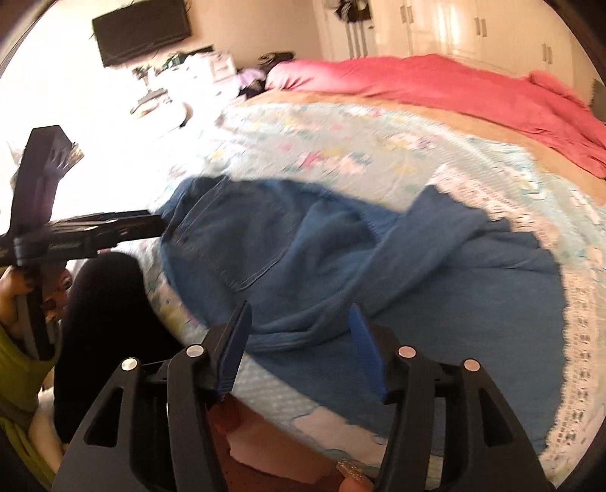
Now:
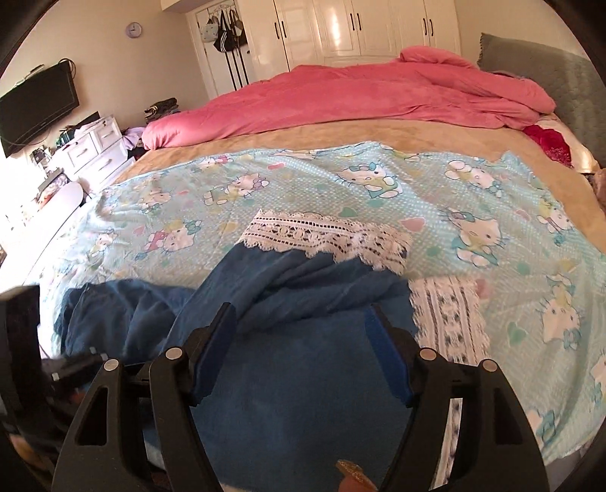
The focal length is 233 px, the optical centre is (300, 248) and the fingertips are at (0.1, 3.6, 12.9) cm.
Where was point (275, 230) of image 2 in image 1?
[460, 188]
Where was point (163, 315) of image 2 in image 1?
[356, 225]
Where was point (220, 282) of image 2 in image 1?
[434, 211]
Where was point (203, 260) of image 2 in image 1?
[384, 190]
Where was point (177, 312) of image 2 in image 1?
[381, 225]
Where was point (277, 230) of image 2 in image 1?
[461, 188]
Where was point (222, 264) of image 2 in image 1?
[427, 197]
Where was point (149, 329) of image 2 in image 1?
[331, 236]
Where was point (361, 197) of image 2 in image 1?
[514, 190]
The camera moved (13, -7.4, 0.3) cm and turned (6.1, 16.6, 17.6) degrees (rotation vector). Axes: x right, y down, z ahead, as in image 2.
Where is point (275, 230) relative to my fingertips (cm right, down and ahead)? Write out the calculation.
Match in image 1: (460, 188)
Lens distortion: too large to triangulate
Depth ≈ 28.2 cm
Right of the camera = (x − centre x) × depth ÷ focal length = (275 − 300) × 28.2 ÷ 233 = -3.0 cm
Down from the camera = (y − centre y) × depth ÷ focal length = (230 − 248) × 28.2 ÷ 233 = -2.2 cm
From the fingertips = (right, down, depth) − fingertips = (-3.0, -2.2, 28.2) − (0.1, 3.6, 12.9) = (-3.1, -5.8, 15.3) cm
Between the fingers? no
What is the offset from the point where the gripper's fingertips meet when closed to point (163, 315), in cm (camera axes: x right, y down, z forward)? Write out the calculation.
Match in image 1: (356, 225)
Lens distortion: too large to triangulate
Depth ≈ 21.6 cm
Right of the camera ≈ -15.1 cm
Down from the camera ≈ 7.3 cm
From the fingertips = (right, down, depth) − fingertips = (-15.1, 7.3, 21.6) − (0.1, 3.6, 12.9) = (-15.2, 3.7, 8.7) cm
Between the fingers? no
